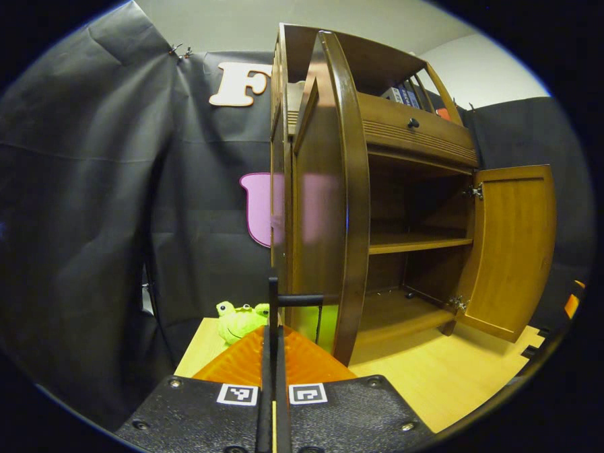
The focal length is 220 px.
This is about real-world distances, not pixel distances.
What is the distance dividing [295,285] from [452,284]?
1.912ft

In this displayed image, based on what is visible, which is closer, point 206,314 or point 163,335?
point 163,335

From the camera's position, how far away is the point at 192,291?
0.69m

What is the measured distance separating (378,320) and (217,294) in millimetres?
590

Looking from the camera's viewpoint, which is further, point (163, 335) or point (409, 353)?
point (163, 335)

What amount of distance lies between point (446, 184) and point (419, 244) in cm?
34.6

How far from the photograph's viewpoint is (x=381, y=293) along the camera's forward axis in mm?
842

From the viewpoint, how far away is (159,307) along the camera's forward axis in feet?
1.85

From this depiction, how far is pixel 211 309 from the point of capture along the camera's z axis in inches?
28.66

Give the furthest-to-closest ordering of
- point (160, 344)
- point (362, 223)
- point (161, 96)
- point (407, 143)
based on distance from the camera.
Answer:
point (160, 344)
point (161, 96)
point (407, 143)
point (362, 223)

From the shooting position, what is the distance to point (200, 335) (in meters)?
0.58

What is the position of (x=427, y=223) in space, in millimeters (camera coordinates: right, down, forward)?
(486, -16, 727)

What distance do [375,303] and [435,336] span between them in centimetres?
29.2

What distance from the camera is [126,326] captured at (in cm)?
36.0

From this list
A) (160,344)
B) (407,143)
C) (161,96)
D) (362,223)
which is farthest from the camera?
(160,344)

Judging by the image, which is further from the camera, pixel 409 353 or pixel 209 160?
pixel 209 160

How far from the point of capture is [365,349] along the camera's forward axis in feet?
1.81

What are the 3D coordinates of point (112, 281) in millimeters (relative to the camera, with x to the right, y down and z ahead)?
(-415, 141, 326)

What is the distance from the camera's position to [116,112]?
30.4 cm

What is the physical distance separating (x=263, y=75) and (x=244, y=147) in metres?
0.41

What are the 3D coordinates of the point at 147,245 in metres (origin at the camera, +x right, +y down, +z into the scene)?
(-0.474, 0.066, 0.540)

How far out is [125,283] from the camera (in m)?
0.37

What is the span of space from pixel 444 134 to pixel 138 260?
0.90 metres
